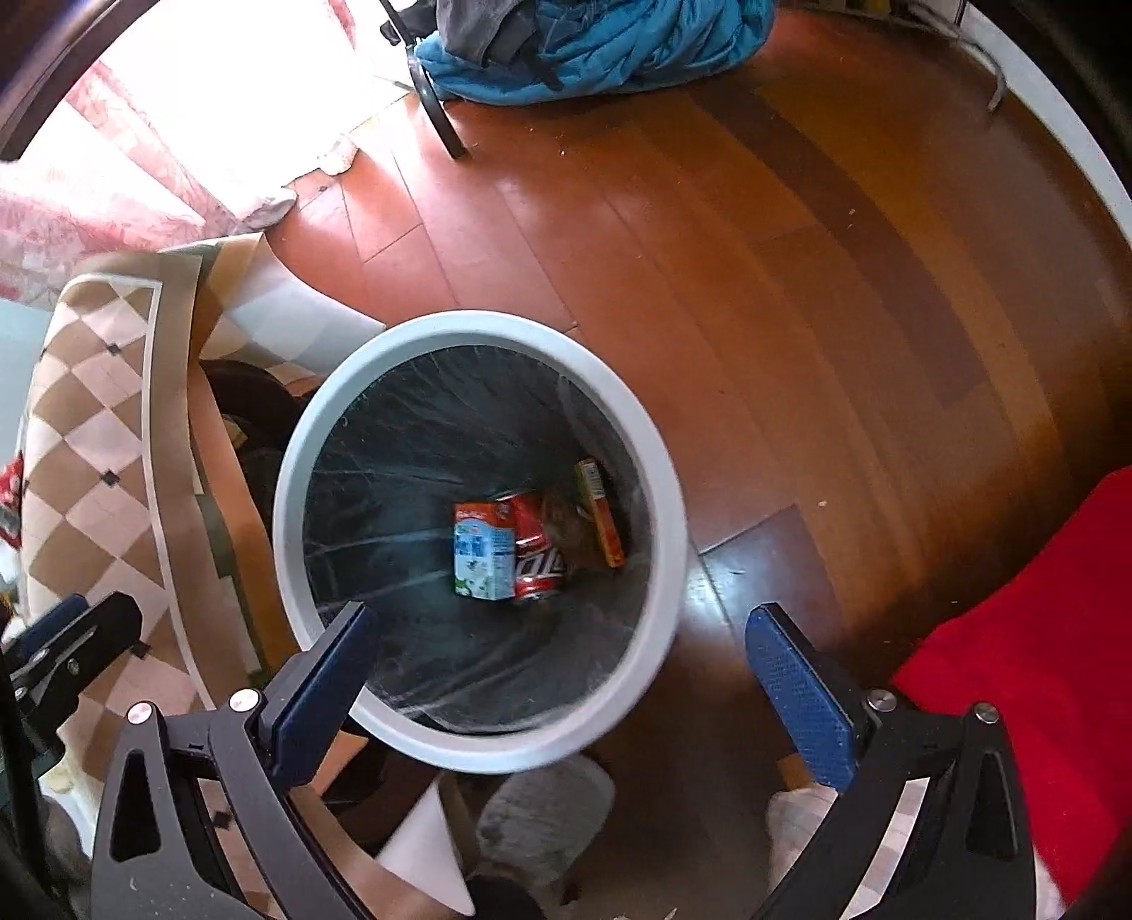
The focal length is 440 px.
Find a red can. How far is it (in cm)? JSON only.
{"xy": [540, 573], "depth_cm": 40.4}
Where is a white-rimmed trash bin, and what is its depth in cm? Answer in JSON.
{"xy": [453, 407], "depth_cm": 30.5}
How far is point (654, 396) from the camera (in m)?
0.469
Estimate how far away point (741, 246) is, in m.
0.457
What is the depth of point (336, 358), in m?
0.505
